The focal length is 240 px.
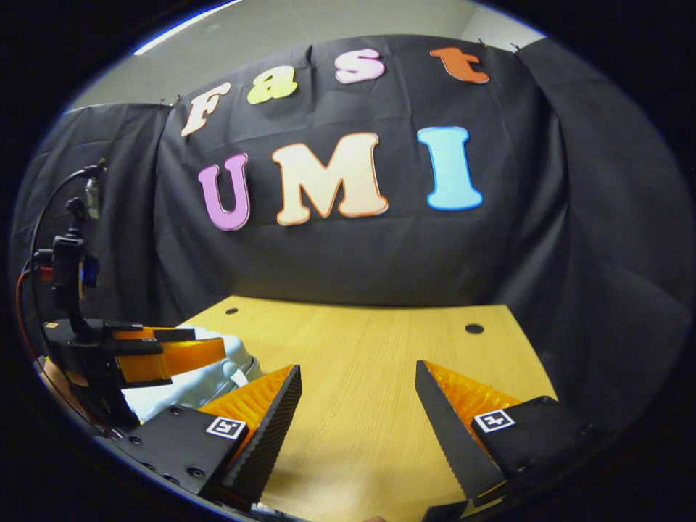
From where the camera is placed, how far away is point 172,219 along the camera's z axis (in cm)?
83.8

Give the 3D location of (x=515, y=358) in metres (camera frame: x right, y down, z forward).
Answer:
(0.400, 0.262, 0.399)

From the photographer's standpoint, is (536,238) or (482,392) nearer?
(482,392)

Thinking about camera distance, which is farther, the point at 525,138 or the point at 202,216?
the point at 202,216

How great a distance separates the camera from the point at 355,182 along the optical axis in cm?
68.7

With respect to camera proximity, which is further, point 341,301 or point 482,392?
point 341,301

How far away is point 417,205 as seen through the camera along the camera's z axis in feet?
2.18

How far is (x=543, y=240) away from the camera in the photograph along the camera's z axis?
61.9cm

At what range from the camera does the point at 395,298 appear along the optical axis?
743mm

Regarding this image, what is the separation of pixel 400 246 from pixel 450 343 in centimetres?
35.8

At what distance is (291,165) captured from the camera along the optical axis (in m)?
0.71

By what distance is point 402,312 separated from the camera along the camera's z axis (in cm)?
70.6

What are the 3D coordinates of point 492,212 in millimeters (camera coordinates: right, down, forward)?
(458, -180, 619)

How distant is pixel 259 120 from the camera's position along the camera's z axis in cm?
68.8

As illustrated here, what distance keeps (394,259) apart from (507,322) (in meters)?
0.42

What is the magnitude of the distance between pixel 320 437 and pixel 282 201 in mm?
751

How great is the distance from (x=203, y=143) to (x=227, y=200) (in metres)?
0.37
